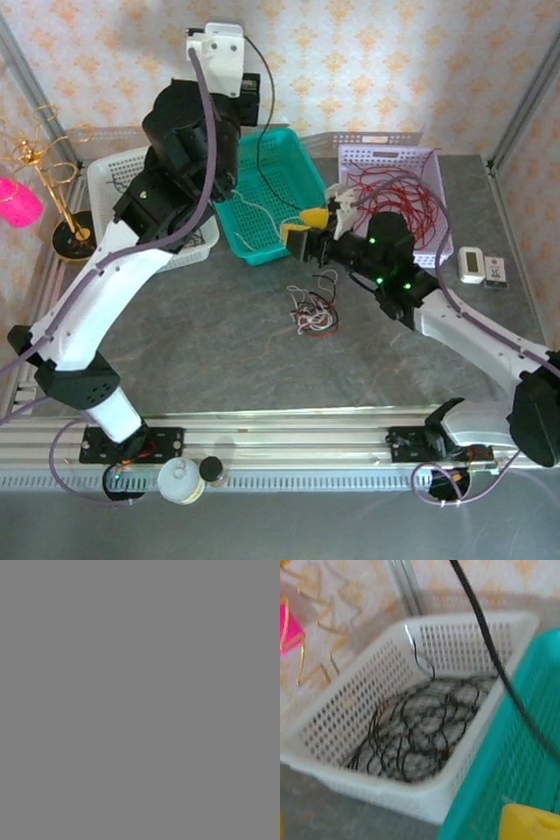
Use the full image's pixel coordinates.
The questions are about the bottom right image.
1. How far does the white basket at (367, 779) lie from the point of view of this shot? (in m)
I'd estimate 0.389 m.
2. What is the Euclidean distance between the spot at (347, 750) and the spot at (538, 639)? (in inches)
Roughly 12.2 in in a straight line.
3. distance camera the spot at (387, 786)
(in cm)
Maybe 37.2 cm.
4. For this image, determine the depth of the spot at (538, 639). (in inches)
It's 19.5 in away.
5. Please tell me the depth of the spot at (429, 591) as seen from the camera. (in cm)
Looks like 80.9 cm.
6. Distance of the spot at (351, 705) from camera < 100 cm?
Yes.
